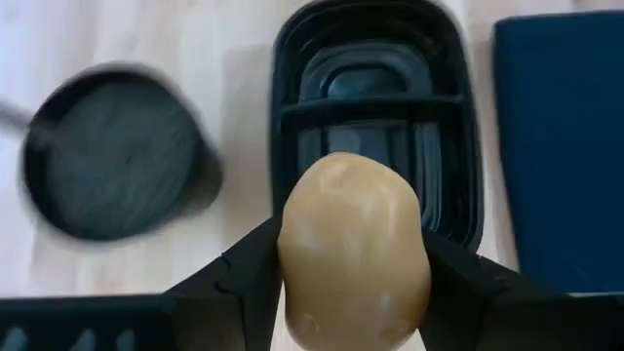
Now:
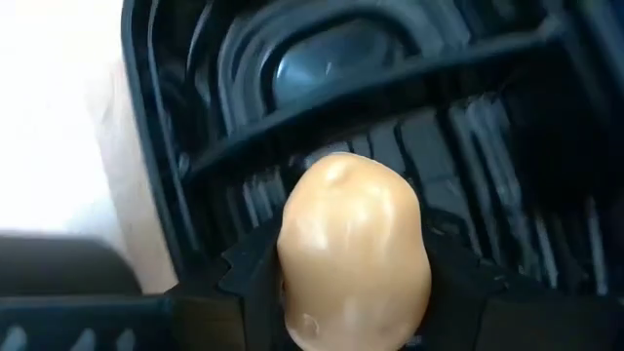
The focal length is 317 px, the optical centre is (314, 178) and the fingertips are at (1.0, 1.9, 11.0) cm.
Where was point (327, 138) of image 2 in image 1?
[348, 121]
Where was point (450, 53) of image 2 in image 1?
[421, 95]
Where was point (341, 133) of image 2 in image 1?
[357, 120]
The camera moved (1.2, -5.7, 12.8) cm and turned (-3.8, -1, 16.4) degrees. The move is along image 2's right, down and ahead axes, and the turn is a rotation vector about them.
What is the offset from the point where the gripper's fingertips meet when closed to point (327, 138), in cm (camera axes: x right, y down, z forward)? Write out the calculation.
Match in image 1: (348, 121)
Lens distortion: small
Corrected for the turn = (348, 121) rotated by (3.8, 1, -16.4) degrees = (333, 91)
Parallax in y = 91 - 138 = -47 px
Pixels from centre = 91 - 178 = -87 px
Depth = (focal length · move down - pixels from centre · move ahead) / parallax = (317 · (-5.7) - (-87) · 12.8) / (-47) = (-1806.9 - (-1113.6)) / (-47) = -693.3 / (-47) = 14.8 cm
Right of the camera = (x - centre x) · depth / focal length = (327 - 314) · 14.8 / 317 = 0.6 cm
Down from the camera = (y - centre y) · depth / focal length = (138 - 178) · 14.8 / 317 = -1.9 cm
Offset = (right, down, depth) - fingertips = (0.6, -1.9, 14.8) - (1.0, 1.9, 11.0) = (-0.4, -3.8, 3.8) cm
Would the fingertips close on that exact spot? no
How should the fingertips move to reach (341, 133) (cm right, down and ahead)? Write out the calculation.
Match in image 1: (357, 120)
Lens distortion: small
Corrected for the turn = (357, 120) rotated by (3.8, 1, -16.4) degrees = (342, 87)
Parallax in y = 87 - 133 = -46 px
Pixels from centre = 87 - 178 = -91 px
Depth = (focal length · move down - pixels from centre · move ahead) / parallax = (317 · (-5.7) - (-91) · 12.8) / (-46) = (-1806.9 - (-1164.8)) / (-46) = -642.1 / (-46) = 14.0 cm
Right of the camera = (x - centre x) · depth / focal length = (341 - 314) · 14.0 / 317 = 1.2 cm
Down from the camera = (y - centre y) · depth / focal length = (133 - 178) · 14.0 / 317 = -2.0 cm
Offset = (right, down, depth) - fingertips = (1.2, -2.0, 14.0) - (1.0, 1.9, 11.0) = (0.2, -3.9, 3.0) cm
Would the fingertips close on that exact spot? no
